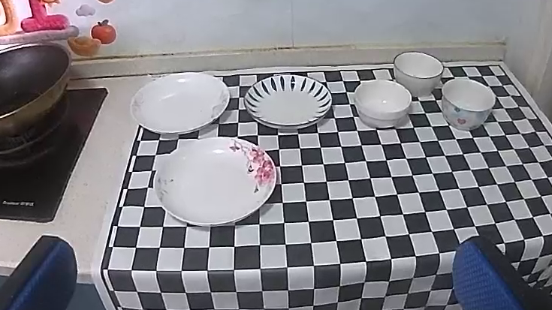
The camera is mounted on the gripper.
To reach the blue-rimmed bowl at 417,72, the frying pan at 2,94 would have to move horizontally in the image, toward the right.
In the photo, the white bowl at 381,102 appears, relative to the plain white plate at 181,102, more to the right.
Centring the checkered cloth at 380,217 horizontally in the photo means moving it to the left.
